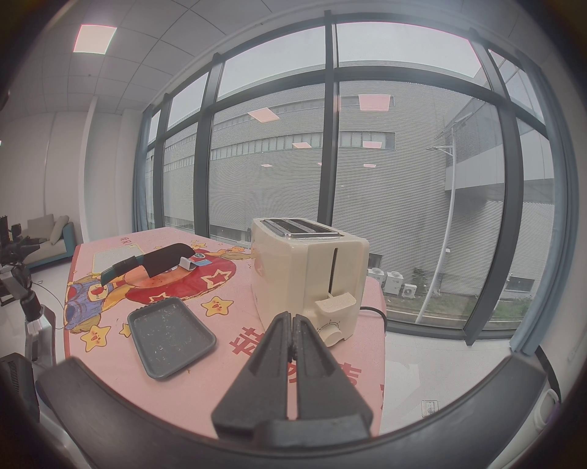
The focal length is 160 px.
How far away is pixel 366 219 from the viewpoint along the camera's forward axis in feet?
3.502

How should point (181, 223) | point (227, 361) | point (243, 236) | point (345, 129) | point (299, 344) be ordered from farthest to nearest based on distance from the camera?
point (181, 223)
point (243, 236)
point (345, 129)
point (227, 361)
point (299, 344)

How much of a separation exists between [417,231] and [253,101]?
1.858 metres

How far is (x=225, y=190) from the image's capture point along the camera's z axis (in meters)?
1.627

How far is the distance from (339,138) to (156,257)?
1.246 m

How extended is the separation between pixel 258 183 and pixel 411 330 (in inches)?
73.42

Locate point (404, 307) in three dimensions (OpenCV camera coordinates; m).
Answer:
(0.902, 0.594, 1.055)

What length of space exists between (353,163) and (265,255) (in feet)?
3.553

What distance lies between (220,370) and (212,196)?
1923mm

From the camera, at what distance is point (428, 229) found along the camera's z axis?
2.904 ft

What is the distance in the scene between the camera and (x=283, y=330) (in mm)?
73

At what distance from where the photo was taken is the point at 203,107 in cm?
139.4

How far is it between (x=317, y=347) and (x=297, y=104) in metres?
1.568

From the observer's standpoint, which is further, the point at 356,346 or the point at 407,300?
the point at 407,300

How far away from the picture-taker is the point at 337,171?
108.4 cm

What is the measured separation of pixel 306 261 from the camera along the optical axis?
15.9cm

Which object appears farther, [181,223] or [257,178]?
[181,223]

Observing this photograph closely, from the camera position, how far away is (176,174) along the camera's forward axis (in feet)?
6.578

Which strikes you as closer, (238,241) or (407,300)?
(407,300)

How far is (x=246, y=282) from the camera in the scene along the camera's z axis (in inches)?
14.63

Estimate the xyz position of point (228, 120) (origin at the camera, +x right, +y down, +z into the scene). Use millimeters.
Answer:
(-720, -1272, 1462)

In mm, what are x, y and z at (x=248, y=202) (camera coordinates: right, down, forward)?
(-435, -314, 1510)

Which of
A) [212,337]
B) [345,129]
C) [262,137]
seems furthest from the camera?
[262,137]
